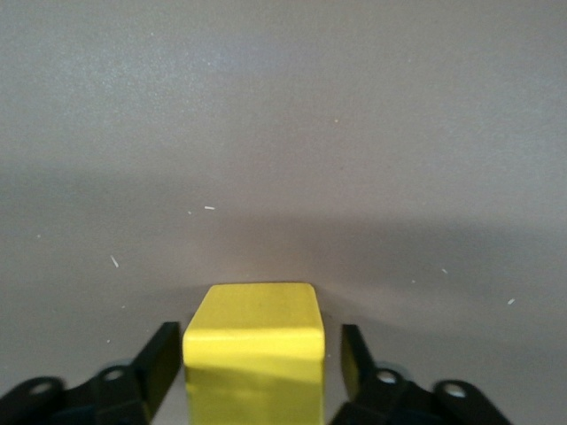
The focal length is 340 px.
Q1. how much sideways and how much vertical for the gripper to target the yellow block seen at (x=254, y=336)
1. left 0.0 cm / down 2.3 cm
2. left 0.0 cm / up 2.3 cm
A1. 2.

